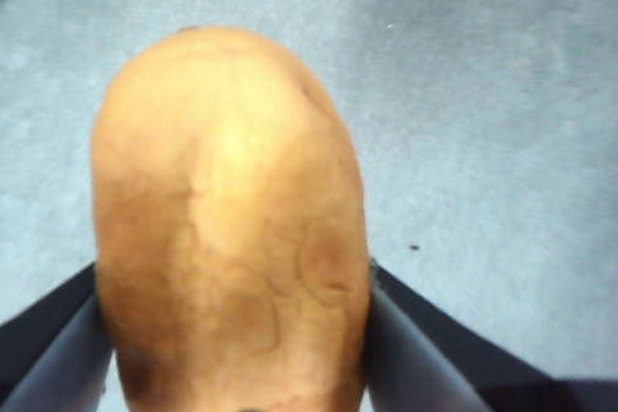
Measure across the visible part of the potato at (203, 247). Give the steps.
True size ~ 4.6 cm
Endpoints: (99, 252), (365, 240)
Size in pixels = sqrt((365 - 99)**2 + (252 - 240)**2) = 266 px
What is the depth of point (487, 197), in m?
0.31
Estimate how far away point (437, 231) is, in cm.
30.8
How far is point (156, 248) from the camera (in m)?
0.09
